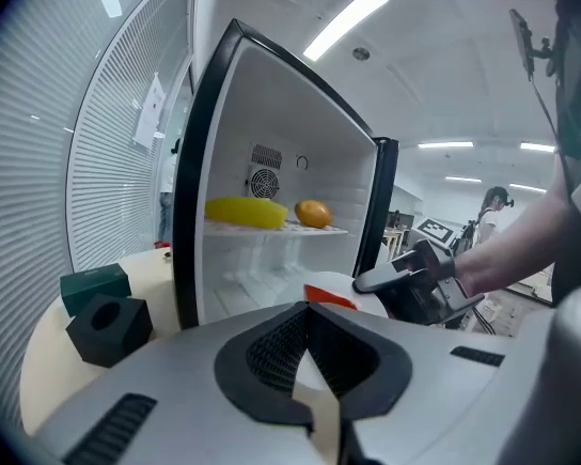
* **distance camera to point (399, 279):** 18.3 centimetres
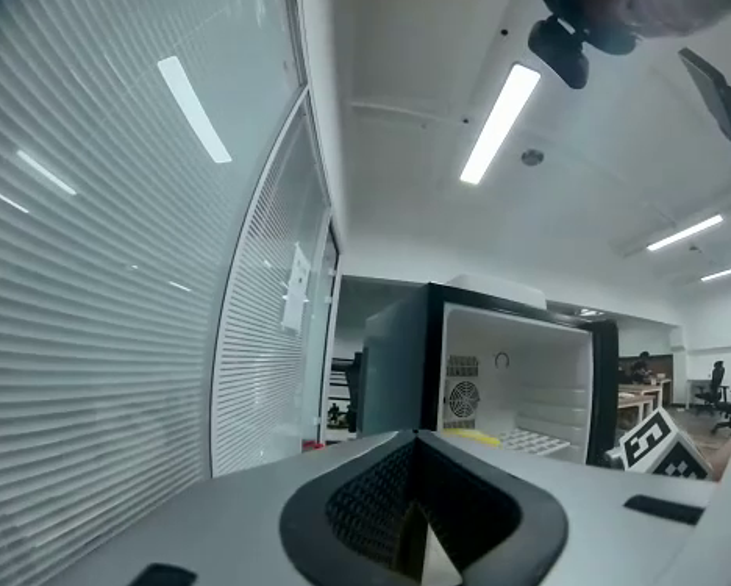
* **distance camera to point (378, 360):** 42.6 centimetres
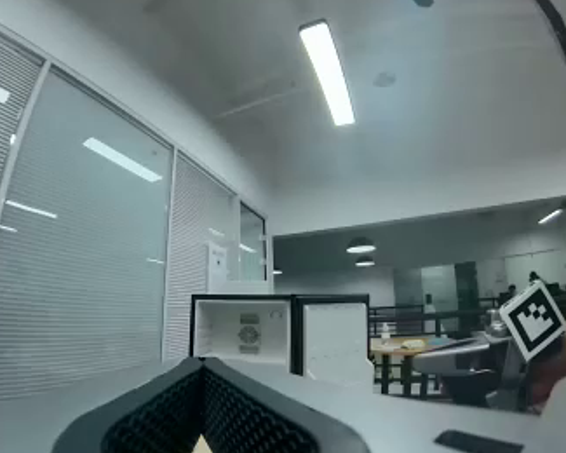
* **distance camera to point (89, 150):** 115.3 centimetres
